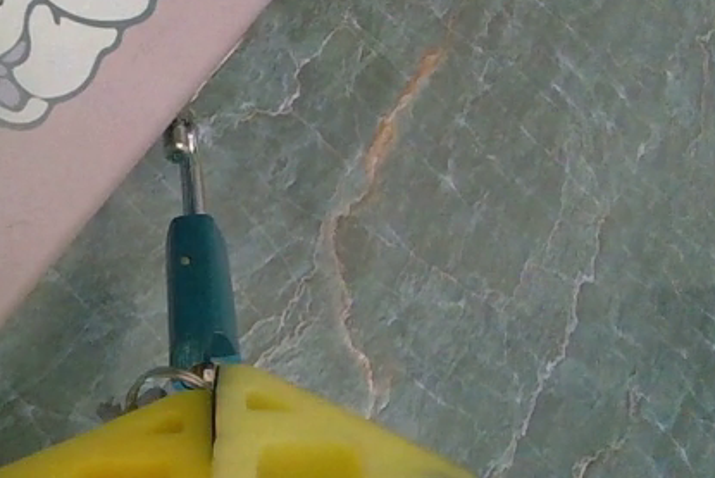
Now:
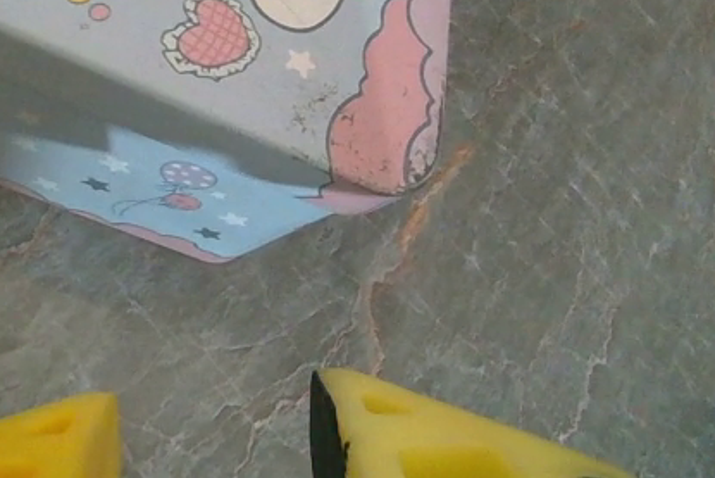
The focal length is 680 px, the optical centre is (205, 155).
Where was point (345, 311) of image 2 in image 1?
[306, 253]
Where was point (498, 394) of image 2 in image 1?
[481, 328]
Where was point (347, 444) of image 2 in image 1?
on the gripper
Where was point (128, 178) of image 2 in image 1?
hidden
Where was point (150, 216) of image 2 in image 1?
hidden
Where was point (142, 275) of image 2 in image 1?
hidden
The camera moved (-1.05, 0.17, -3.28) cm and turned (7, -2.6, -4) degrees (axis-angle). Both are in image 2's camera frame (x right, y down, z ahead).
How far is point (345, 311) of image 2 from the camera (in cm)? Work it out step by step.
In image 1: (306, 253)
Lens distortion: small
Without the rotation = (306, 253) rotated by (-7, 2.6, 4) degrees = (331, 349)
Parallax in y = 349 - 311 = 38 px
Pixels from centre = 349 - 155 = 194 px
Depth = (focal length * move down - pixels from centre * move ahead) / parallax = (680 * 0.17 - 194 * (-3.28)) / 38 = (115.6 - (-636.32)) / 38 = 751.92 / 38 = 19.8 cm
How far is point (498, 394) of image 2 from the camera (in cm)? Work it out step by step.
In image 1: (481, 328)
Lens distortion: small
Without the rotation = (481, 328) rotated by (-7, 2.6, 4) degrees = (514, 446)
Parallax in y = 446 - 394 = 52 px
Pixels from centre = 446 - 155 = 291 px
Depth = (focal length * move down - pixels from centre * move ahead) / parallax = (680 * 0.17 - 291 * (-3.28)) / 52 = (115.6 - (-954.48)) / 52 = 1070.08 / 52 = 20.6 cm
